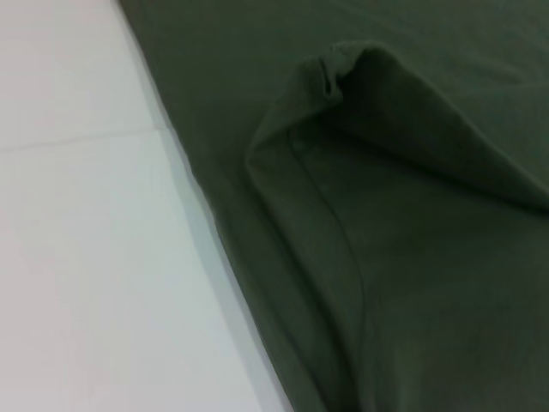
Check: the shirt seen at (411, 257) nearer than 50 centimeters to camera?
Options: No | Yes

Yes

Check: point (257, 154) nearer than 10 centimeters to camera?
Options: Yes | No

No

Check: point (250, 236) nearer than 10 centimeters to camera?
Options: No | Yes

No

